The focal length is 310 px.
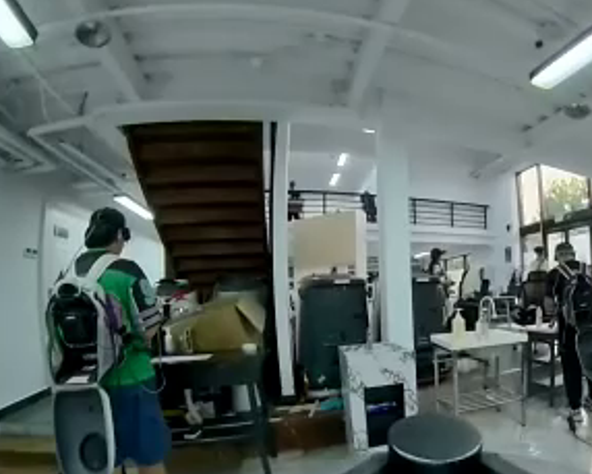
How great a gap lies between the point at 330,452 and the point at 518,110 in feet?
11.228

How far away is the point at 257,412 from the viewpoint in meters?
1.745

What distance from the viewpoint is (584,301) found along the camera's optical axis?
1.684m

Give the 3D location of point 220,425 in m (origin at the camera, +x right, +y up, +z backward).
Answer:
(-0.599, -1.233, -2.012)

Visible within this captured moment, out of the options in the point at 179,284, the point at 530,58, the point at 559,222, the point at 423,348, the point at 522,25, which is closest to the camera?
the point at 522,25

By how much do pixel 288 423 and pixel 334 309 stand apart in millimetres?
970

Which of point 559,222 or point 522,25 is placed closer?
point 522,25

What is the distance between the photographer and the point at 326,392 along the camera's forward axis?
7.740 ft

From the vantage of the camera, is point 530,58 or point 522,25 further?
point 530,58

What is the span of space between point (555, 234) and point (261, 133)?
5.583 m

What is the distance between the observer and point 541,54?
169.8cm

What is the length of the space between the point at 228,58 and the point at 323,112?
2.694 ft

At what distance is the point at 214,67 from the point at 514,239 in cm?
576.3

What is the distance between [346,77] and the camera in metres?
2.500

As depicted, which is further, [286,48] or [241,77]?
[241,77]

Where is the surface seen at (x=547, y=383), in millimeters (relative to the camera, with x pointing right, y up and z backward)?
(2403, -1427, -2155)

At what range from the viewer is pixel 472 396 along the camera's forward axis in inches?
81.92

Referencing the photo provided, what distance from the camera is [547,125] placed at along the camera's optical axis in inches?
94.00

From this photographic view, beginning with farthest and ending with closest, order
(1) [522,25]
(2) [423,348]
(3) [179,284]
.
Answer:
(3) [179,284] → (2) [423,348] → (1) [522,25]

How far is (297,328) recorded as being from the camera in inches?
105.30

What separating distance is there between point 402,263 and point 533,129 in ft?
6.754

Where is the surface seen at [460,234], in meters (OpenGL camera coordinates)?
(2.915, 0.131, -5.181)

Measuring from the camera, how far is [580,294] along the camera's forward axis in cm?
171.3
